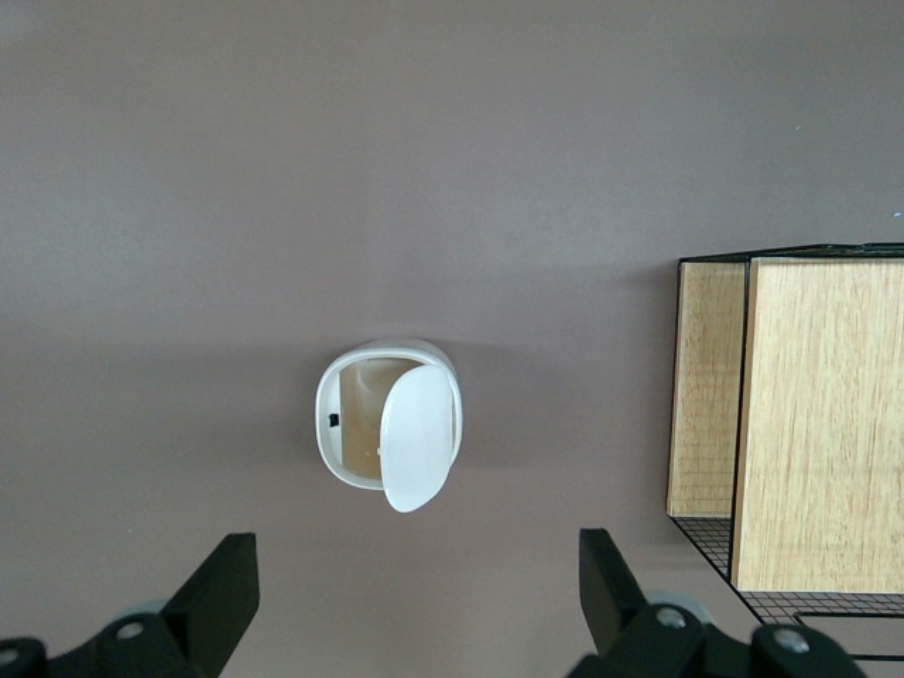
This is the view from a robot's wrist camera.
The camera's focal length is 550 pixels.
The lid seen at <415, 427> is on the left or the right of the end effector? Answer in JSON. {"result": "left"}
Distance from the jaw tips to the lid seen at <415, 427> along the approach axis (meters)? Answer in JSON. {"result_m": 0.330}
